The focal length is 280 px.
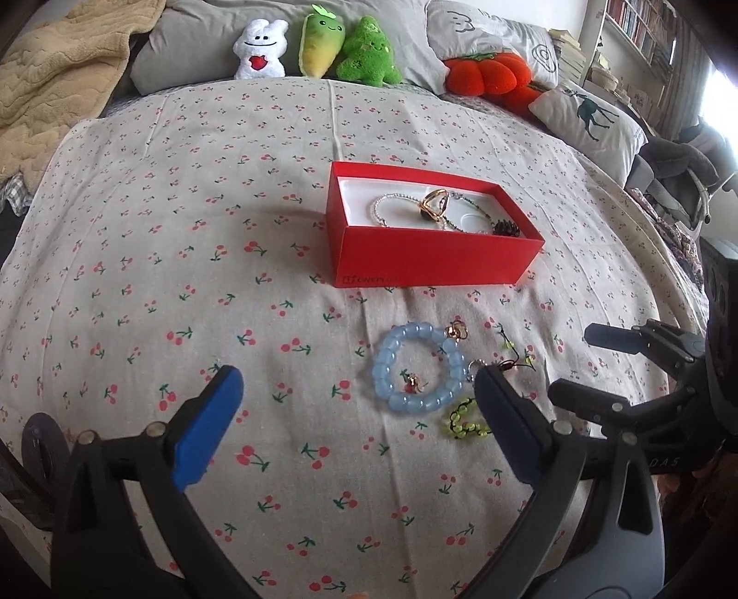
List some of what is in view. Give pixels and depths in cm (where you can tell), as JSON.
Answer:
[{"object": "cherry-print sheet", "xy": [185, 277], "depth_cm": 18.6}, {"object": "light blue bead bracelet", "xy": [385, 369]}, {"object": "yellow-green beaded cord bracelet", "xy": [464, 419]}, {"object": "small gold charm", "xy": [458, 331], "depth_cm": 20.5}, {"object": "open red box", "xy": [415, 258], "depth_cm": 19.7}, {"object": "beige blanket", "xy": [56, 79]}]

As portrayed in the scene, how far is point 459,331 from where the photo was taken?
205 mm

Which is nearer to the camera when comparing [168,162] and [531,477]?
[531,477]

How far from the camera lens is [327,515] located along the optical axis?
11.2 centimetres

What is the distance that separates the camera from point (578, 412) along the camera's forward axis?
0.11 metres

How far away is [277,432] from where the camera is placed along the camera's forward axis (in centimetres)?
14.0

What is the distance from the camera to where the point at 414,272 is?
208 mm

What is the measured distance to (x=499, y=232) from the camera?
0.22m

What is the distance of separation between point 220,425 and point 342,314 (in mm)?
125

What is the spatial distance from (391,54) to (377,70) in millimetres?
67

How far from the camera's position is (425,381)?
6.87 inches

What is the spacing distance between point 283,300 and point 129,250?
0.16 m

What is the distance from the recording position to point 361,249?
18.3cm

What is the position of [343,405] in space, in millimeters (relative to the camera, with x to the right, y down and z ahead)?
(-8, 67, 157)

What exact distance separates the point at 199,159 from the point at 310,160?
13.9 centimetres

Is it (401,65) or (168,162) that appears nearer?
(168,162)

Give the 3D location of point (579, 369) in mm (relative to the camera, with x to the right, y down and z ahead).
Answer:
(198, 70, 188)
